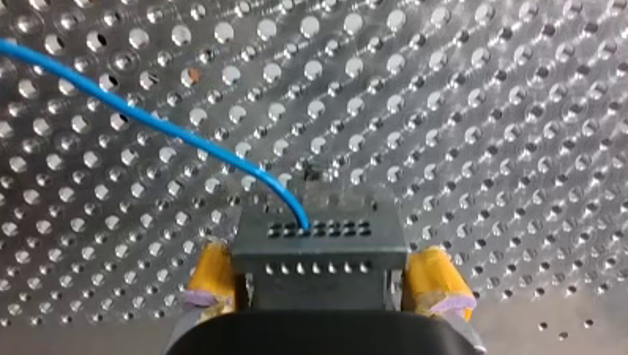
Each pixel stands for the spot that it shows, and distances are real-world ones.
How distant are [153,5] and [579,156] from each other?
0.227 m

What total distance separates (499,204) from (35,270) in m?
0.277

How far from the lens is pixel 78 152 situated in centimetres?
25.2

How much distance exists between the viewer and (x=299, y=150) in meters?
0.252

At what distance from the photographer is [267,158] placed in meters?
0.254

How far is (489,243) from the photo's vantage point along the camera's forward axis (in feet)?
0.916

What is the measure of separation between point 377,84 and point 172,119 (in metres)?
0.105

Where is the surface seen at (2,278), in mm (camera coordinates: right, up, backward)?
(-190, -62, -291)

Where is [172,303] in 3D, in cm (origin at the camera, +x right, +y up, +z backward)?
(-9.0, -8.0, -30.2)

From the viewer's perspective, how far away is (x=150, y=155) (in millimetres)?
253

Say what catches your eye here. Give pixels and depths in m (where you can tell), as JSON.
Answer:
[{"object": "perforated metal worktop", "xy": [496, 106], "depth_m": 0.241}, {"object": "thin blue cable", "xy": [139, 119]}, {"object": "dark grey rectangular connector", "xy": [317, 231]}]

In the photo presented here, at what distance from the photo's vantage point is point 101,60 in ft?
0.757

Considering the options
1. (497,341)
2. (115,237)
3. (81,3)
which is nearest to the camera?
(81,3)

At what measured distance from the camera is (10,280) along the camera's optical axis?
0.957 ft

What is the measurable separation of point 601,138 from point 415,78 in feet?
0.345

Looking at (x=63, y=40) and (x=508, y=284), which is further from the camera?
(x=508, y=284)

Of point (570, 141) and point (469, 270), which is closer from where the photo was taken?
point (570, 141)

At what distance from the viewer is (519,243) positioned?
0.279 m
